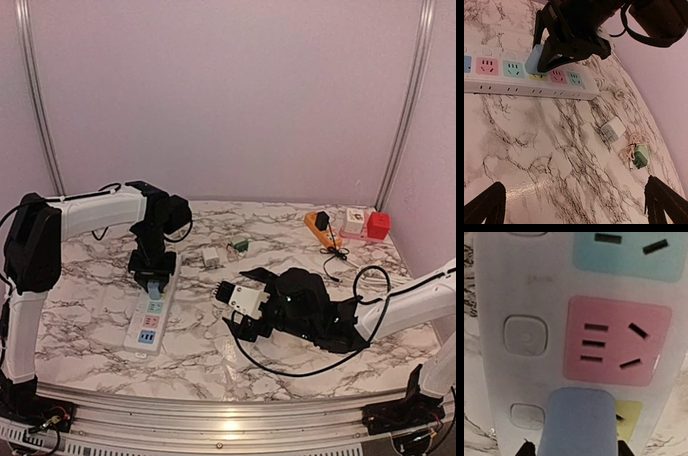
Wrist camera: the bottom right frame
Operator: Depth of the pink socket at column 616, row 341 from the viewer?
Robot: 8.2 cm.
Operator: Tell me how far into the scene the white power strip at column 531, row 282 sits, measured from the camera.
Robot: 7.6 cm.
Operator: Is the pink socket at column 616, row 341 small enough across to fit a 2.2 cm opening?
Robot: No.
